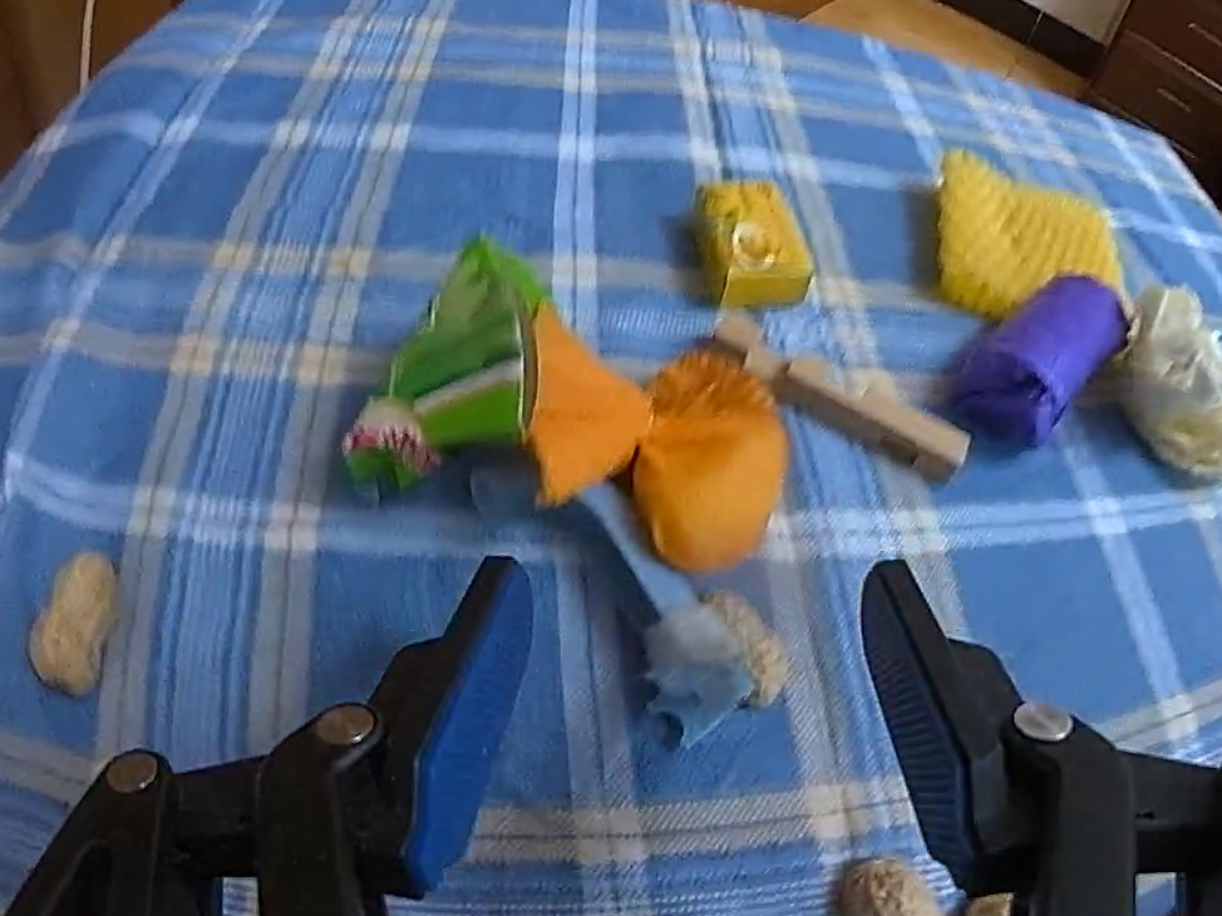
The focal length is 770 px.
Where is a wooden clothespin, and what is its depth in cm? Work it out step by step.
Pixel: (872, 415)
Opposite edges: (715, 331), (962, 463)
Apparent size = sqrt((962 - 715)^2 + (463 - 331)^2) = 280 px
Real size: about 7.5 cm
Depth = focal length * real size / apparent size = 770 * 7.5 / 280 = 20.6 cm
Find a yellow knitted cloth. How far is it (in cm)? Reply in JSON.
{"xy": [1004, 235], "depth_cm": 26.5}
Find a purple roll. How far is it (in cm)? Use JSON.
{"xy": [1025, 370], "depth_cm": 20.0}
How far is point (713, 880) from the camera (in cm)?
12.8
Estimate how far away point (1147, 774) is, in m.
0.068
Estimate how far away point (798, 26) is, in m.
0.369
